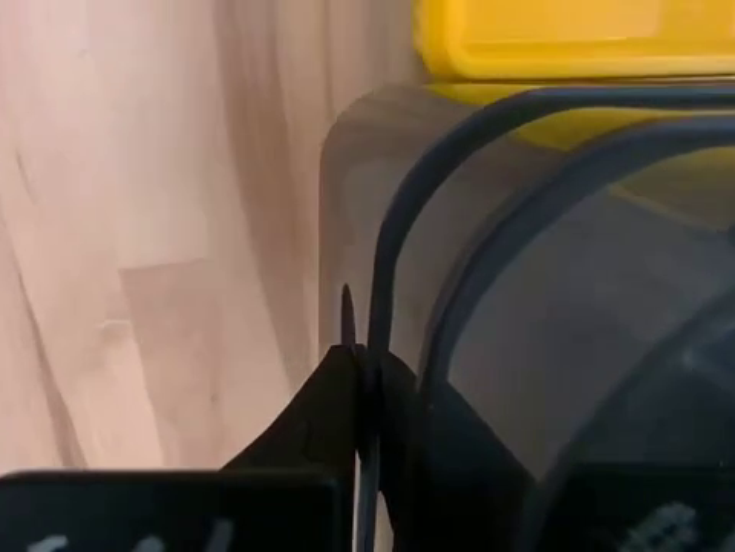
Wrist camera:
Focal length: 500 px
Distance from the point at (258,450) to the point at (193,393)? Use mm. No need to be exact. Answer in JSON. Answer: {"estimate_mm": 238}
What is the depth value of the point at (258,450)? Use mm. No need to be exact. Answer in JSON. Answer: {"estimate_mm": 61}
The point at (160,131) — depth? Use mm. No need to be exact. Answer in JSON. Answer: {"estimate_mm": 229}
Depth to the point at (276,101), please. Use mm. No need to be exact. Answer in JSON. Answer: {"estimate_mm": 240}
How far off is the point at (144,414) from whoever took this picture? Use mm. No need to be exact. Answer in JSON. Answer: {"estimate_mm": 274}
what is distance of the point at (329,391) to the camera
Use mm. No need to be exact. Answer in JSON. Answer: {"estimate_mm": 80}
